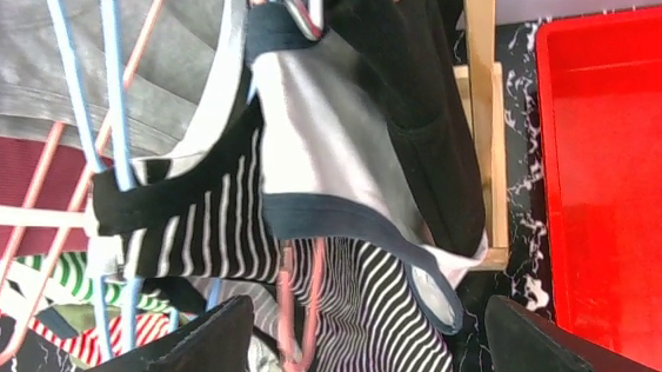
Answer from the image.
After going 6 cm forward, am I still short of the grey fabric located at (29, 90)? yes
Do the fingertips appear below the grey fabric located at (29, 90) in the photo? yes
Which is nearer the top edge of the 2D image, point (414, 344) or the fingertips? the fingertips
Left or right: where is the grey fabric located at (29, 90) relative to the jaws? left
